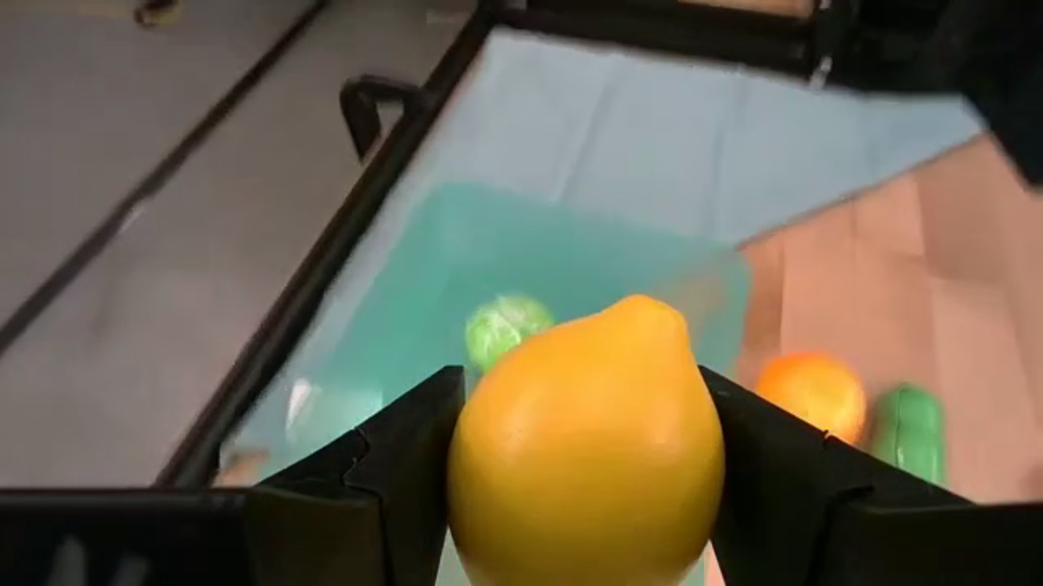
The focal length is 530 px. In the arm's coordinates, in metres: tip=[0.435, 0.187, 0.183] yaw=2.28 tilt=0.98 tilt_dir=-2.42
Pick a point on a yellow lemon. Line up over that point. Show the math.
Yellow lemon: at (589, 440)
Spot straight below the gripper: (575, 390)
Offset right in the image: about -0.002 m
Offset up in the image: about -0.025 m
Image right, in the arm's axes = (cos(yaw), sin(yaw)) = (cos(2.28), sin(2.28)) = (-0.651, 0.759)
Image up, in the arm's axes = (-sin(yaw), cos(yaw)) = (-0.759, -0.651)
Move = offset right * image right + offset up * image up = -0.002 * (-0.651, 0.759) + (-0.025) * (-0.759, -0.651) = (0.020, 0.015) m
Goal = tip + move = (0.435, 0.187) + (0.020, 0.015) = (0.455, 0.202) m
Distance to move = sqrt(0.020^2 + 0.015^2) = 0.025 m
Lined up already (within 0.02 m)? 0.025 >= 0.02, so no
